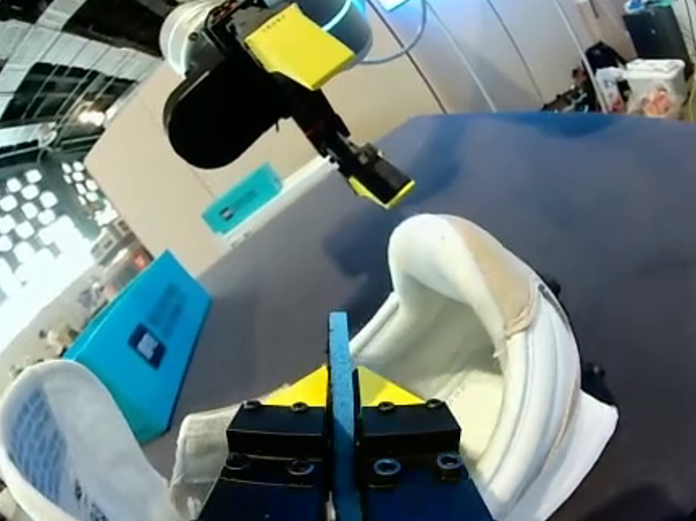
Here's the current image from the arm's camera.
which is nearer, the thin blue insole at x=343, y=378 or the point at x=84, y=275 The thin blue insole at x=343, y=378 is the nearer one.
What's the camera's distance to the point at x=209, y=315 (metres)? That's 0.589 meters.
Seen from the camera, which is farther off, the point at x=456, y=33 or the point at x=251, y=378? The point at x=456, y=33 is the farther one.
